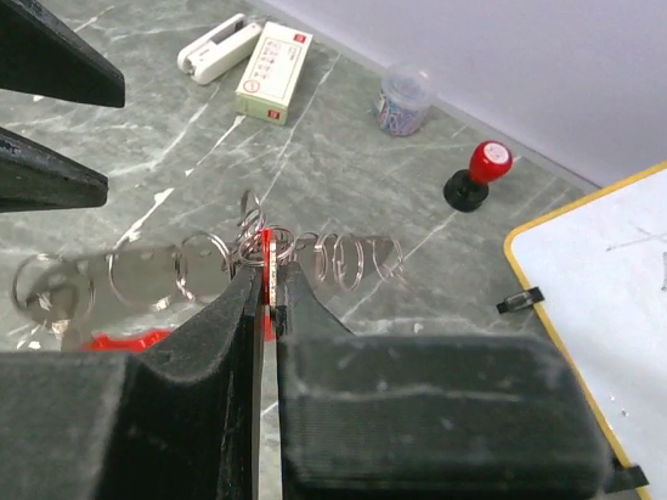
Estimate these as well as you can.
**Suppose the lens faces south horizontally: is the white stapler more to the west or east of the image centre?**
east

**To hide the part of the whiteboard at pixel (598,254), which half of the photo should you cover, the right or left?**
right

